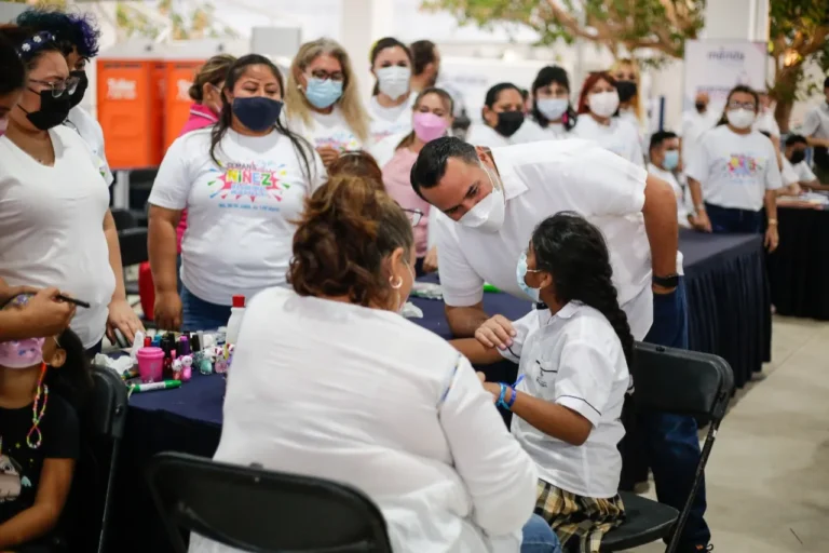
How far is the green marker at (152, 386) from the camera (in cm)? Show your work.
Edges: (129, 388), (182, 382)
Actual span parallel to the image plane ~ 12.2 cm
Span in pixels = sqrt((182 - 129)**2 + (388 - 382)**2) = 53 px
Focal length ~ 1030 px
Distance from the camera = focal length * actual span / span in pixels = 1030 * 12.2 / 53 = 237.1 cm
